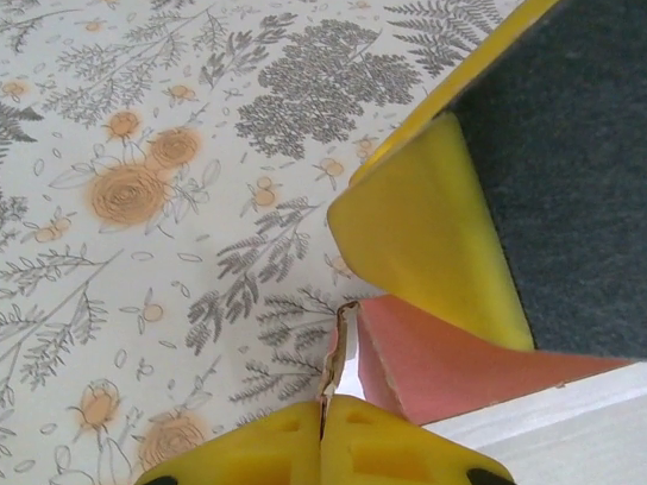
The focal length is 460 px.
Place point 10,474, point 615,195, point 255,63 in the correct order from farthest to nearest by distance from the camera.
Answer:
point 255,63 > point 10,474 > point 615,195

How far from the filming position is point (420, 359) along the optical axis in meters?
0.087

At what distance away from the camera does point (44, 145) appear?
0.276 meters

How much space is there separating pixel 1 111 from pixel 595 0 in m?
0.338

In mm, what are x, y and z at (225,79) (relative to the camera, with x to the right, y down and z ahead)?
(-68, -113, 321)

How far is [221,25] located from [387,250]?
335mm

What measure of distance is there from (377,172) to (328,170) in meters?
0.218

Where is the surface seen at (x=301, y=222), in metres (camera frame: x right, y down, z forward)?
(-0.013, -0.011, 0.262)

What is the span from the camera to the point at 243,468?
0.072 metres

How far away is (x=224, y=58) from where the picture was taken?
0.333m

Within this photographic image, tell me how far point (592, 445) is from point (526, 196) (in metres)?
0.197

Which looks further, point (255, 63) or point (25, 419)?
point (255, 63)

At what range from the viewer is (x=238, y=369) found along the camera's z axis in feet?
0.703

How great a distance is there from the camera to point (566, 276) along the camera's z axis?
5.9 cm

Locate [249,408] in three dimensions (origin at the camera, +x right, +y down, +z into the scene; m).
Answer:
(-0.033, 0.074, 0.205)

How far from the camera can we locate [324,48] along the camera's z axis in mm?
350

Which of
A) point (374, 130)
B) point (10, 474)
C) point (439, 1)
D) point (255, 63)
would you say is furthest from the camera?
point (439, 1)

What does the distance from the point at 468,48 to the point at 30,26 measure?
32.9cm

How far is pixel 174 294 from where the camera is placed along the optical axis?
0.232m

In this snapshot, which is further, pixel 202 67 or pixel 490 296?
pixel 202 67

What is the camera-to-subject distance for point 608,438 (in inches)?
8.10

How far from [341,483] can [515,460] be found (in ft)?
0.551
